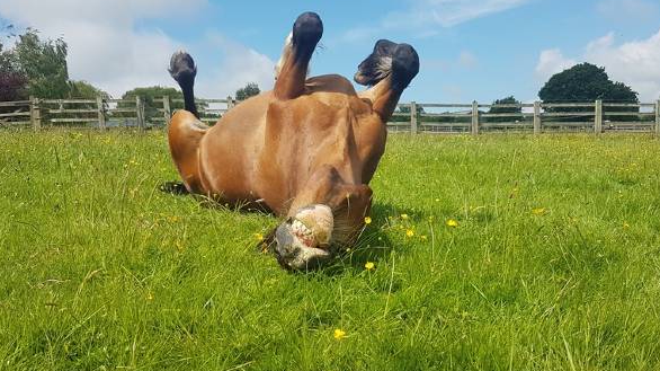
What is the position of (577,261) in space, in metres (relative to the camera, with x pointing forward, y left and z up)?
(3.15, -1.35, -0.41)

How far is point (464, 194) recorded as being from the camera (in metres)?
5.39

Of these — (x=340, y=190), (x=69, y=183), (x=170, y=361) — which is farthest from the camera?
(x=69, y=183)

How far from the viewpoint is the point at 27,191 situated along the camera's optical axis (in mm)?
5001

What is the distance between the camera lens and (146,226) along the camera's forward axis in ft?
11.5

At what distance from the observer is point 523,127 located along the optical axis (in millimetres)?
29488

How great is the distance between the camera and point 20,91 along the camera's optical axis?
4387 centimetres

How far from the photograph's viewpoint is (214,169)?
4520mm

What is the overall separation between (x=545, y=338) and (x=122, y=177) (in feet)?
10.4

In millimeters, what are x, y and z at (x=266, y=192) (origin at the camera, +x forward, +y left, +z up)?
(3764, 423, -44)

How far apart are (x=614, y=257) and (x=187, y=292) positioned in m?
2.49

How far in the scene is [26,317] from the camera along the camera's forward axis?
207 centimetres

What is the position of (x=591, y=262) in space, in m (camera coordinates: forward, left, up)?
(3.22, -1.45, -0.43)

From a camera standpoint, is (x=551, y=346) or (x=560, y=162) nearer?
(x=551, y=346)

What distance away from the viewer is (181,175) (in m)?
5.28

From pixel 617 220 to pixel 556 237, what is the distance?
5.33 feet

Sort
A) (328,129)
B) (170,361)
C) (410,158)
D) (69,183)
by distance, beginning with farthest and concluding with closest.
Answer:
(410,158) → (69,183) → (328,129) → (170,361)

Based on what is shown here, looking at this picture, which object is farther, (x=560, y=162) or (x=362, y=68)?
(x=560, y=162)

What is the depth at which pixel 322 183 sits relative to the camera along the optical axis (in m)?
2.83

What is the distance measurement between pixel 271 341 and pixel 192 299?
0.48m

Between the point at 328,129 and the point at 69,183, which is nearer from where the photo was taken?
the point at 328,129

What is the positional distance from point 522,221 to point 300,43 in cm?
196

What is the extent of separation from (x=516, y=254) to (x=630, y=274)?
1.86 feet
